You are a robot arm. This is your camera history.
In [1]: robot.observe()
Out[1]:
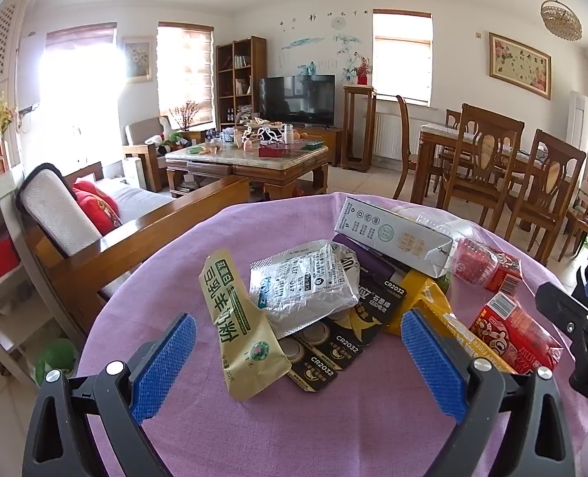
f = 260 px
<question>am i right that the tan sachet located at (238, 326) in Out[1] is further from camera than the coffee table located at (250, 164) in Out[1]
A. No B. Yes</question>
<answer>A</answer>
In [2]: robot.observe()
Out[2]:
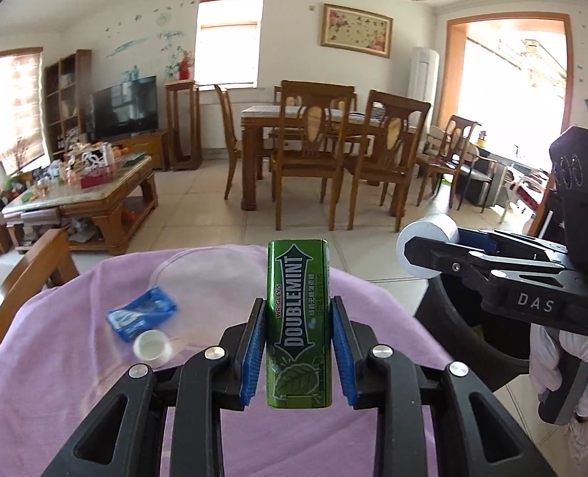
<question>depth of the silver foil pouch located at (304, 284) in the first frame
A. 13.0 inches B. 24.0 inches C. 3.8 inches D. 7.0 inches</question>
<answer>D</answer>
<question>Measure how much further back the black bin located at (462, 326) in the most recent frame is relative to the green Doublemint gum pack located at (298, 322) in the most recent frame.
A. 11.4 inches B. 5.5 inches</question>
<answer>B</answer>
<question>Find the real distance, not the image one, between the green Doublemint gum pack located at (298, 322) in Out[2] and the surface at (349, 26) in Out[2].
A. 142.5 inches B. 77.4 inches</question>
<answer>A</answer>
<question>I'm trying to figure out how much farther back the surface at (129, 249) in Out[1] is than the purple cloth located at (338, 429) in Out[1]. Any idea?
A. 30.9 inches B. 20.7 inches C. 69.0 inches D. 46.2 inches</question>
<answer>B</answer>
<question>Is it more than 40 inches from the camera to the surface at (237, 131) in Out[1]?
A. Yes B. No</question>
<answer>A</answer>
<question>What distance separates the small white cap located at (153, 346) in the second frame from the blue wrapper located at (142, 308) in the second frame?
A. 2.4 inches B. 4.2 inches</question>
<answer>A</answer>
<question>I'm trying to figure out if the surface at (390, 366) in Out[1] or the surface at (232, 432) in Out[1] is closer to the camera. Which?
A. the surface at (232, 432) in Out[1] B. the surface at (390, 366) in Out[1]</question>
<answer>A</answer>
